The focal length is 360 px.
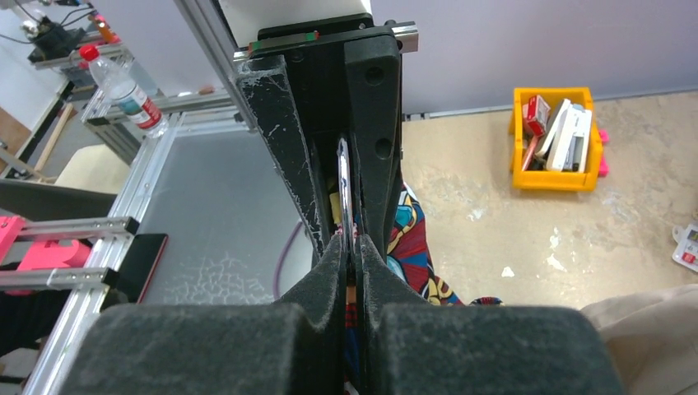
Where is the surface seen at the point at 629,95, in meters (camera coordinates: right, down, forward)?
(0.549, -0.218, 0.709)

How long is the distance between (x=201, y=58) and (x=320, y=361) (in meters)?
0.987

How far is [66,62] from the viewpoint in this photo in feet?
4.015

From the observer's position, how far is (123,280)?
645 mm

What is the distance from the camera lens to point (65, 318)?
629mm

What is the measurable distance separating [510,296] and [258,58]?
49.8 centimetres

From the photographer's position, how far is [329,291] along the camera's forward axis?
8.5 cm

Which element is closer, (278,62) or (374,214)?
(278,62)

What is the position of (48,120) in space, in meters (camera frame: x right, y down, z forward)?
(-2.020, -0.546, 2.324)

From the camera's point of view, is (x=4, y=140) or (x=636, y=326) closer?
(x=636, y=326)

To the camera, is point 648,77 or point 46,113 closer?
point 648,77

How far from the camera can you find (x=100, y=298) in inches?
25.07

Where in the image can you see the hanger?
(343, 184)

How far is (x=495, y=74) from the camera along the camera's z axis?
710 mm

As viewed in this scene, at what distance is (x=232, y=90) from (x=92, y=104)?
26.04 inches

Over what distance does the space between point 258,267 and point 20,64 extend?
8.763ft

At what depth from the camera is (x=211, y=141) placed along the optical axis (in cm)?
81.3

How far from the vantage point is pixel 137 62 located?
0.951 meters
